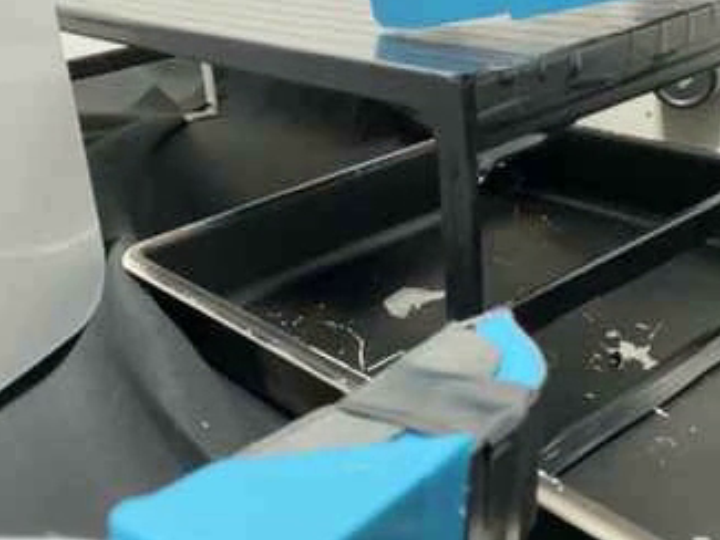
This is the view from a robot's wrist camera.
Between pixel (273, 36) and pixel (393, 211), how far is it?
[a] 38 centimeters
[b] 75 centimeters
[c] 10 centimeters
[d] 20 centimeters
d
depth from camera for pixel (253, 410)
[a] 84 centimeters
[b] 40 centimeters
b
So is pixel (273, 36) further from the camera than 20 centimeters, would you say?
[a] Yes
[b] No
a
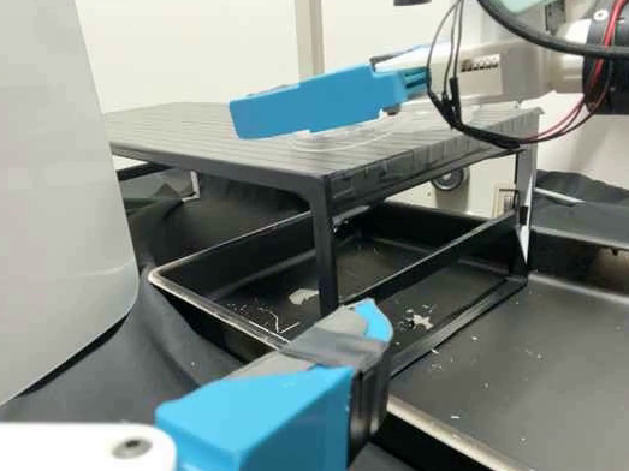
Between pixel (64, 15) and pixel (408, 154), how far is it?
[a] 16 centimeters
[b] 47 centimeters
[c] 79 centimeters
[d] 28 centimeters
d
depth from camera for pixel (339, 30)
[a] 48 centimeters
[b] 84 centimeters
b
So is pixel (420, 196) further from the camera than 100 centimeters, would you say?
[a] No
[b] Yes
a
